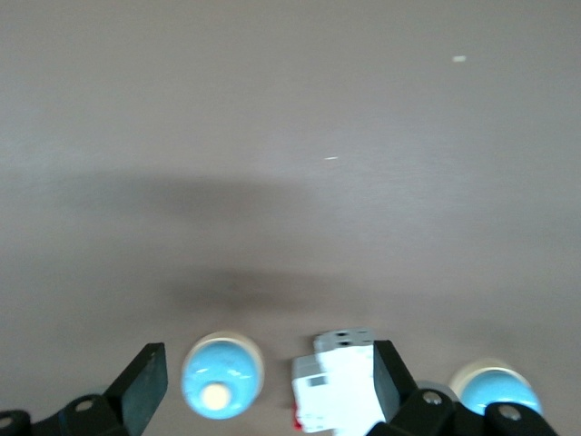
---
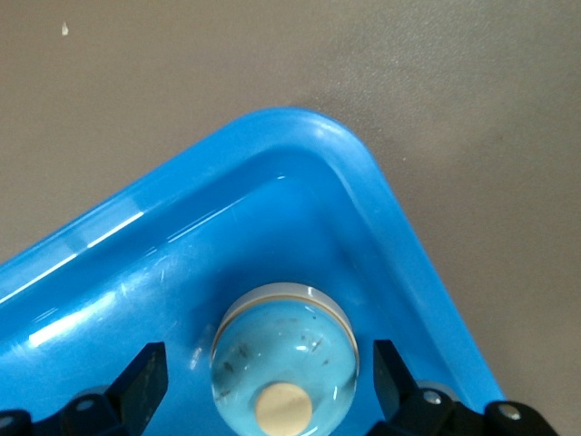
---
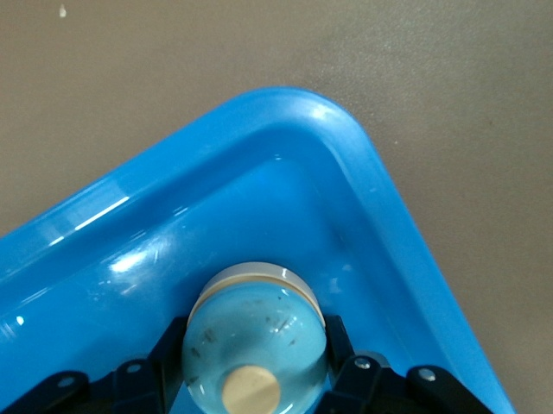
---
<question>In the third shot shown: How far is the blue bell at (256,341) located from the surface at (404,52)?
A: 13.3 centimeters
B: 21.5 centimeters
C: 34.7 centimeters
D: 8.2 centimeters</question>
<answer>A</answer>
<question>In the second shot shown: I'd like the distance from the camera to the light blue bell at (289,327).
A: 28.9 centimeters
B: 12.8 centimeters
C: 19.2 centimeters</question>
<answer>B</answer>
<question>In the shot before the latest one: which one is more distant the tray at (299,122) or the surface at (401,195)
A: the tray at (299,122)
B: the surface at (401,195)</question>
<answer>B</answer>
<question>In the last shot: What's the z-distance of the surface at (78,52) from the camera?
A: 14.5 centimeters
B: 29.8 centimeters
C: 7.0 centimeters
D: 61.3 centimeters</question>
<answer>A</answer>
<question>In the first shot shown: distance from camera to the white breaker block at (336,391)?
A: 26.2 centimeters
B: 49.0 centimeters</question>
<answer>A</answer>
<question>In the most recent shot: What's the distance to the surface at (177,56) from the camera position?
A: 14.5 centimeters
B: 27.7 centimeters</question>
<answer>A</answer>
